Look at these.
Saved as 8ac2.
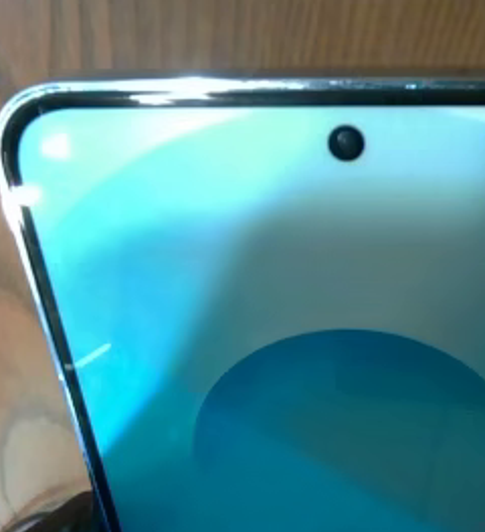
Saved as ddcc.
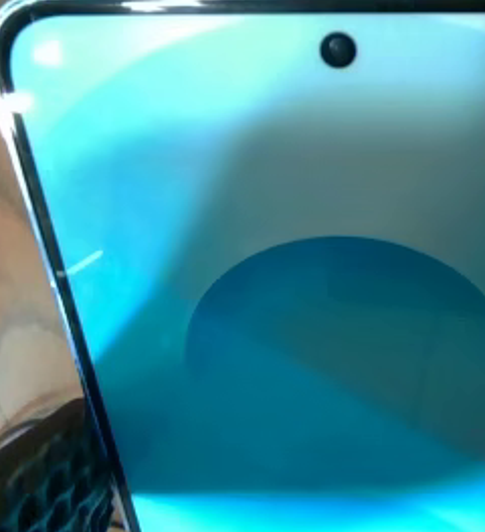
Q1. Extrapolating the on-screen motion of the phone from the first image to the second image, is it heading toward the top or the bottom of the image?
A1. the top

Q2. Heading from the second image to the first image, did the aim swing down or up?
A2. up

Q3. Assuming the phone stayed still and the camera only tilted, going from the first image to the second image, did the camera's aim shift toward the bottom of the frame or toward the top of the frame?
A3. toward the bottom of the frame

